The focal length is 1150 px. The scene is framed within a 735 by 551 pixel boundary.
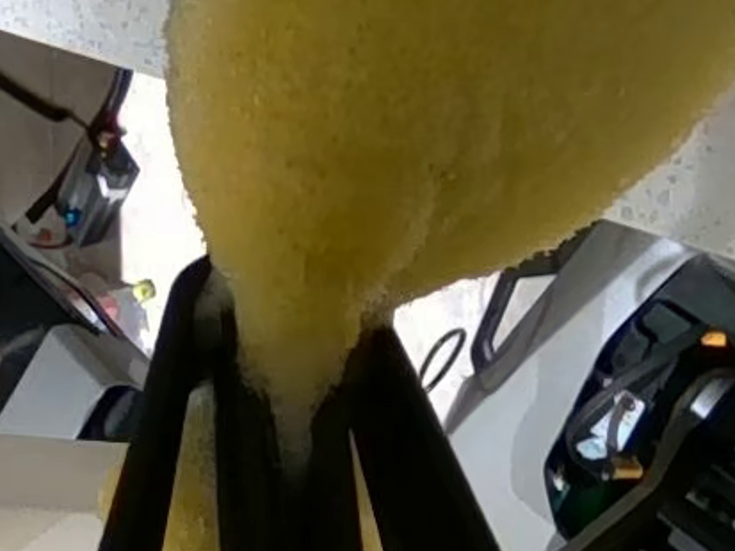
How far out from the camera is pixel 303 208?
0.100 metres

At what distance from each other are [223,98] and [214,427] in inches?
1.16

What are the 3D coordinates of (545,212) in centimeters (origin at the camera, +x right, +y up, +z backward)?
(1.5, 0.6, -10.8)

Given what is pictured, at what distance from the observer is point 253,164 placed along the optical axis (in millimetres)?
99

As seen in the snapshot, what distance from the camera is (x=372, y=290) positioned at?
0.338 feet

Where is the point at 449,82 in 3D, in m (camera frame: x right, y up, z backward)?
(0.006, 0.016, -0.100)

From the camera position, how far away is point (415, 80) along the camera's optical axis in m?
0.099

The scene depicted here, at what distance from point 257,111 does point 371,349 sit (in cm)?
2.5

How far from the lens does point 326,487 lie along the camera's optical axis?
9.9 centimetres

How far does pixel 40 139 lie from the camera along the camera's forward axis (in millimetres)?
1777

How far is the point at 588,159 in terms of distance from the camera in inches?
4.19

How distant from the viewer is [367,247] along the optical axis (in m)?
0.101

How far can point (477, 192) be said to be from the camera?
103mm

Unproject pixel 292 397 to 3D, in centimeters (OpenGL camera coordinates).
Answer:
(-0.7, -1.1, -10.1)
